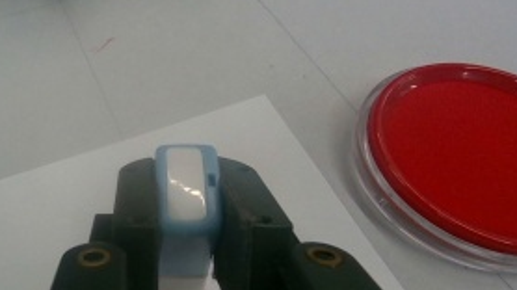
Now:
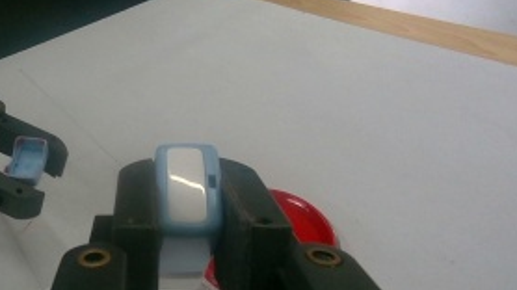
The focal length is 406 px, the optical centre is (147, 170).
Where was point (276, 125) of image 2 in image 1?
out of view
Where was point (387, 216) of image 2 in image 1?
out of view
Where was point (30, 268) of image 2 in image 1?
[107, 103]
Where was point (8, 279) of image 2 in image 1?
[73, 111]
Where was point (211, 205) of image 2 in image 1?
moved
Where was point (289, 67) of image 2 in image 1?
out of view
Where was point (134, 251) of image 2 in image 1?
on the gripper
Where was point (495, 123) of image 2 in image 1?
out of view
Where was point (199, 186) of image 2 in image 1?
moved
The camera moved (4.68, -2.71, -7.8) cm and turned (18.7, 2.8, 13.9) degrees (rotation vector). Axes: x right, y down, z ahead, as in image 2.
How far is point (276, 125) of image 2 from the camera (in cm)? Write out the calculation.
Match in image 1: out of view, so can't triangulate
Depth by eye ~ 31.3 cm
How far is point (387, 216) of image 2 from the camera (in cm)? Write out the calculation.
Match in image 1: out of view, so can't triangulate
Depth by eye ~ 23.4 cm
